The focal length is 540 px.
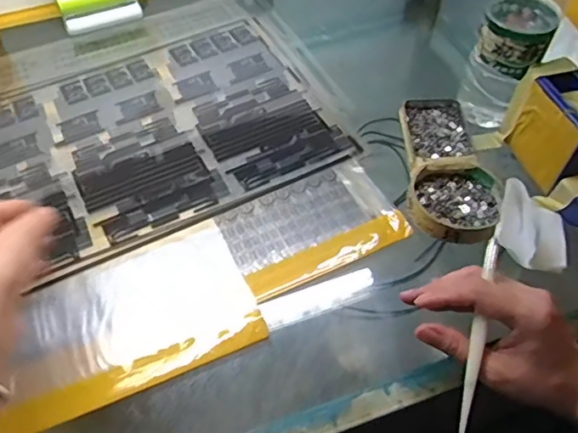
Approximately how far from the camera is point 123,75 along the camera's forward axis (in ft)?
2.072

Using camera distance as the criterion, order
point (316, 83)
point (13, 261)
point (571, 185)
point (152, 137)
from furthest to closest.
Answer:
1. point (316, 83)
2. point (152, 137)
3. point (571, 185)
4. point (13, 261)

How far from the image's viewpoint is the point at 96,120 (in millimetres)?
584

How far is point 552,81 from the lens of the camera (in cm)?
50.0

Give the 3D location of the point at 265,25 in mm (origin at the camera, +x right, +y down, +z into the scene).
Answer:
(-30, -246, 696)

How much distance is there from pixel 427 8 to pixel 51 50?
2.174ft

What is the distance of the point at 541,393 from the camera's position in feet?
1.255

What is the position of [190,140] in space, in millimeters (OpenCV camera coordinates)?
(-103, -79, 562)

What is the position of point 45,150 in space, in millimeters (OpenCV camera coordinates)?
(-255, -69, 554)

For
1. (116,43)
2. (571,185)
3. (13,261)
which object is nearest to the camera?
(13,261)

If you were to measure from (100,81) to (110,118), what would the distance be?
69 millimetres

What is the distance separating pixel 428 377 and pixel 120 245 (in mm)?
283

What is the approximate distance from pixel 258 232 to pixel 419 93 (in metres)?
0.660

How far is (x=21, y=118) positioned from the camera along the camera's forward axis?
58.6 centimetres

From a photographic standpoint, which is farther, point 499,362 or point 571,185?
point 571,185

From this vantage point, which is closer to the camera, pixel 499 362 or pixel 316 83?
pixel 499 362

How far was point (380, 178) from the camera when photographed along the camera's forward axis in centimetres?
79.6

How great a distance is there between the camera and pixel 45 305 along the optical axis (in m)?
0.443

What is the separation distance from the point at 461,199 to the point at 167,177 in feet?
0.924

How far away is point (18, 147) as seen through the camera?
1.831ft

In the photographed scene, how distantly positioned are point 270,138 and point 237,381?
0.255 m

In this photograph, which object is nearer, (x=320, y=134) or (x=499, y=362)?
(x=499, y=362)

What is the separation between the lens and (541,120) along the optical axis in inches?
20.02
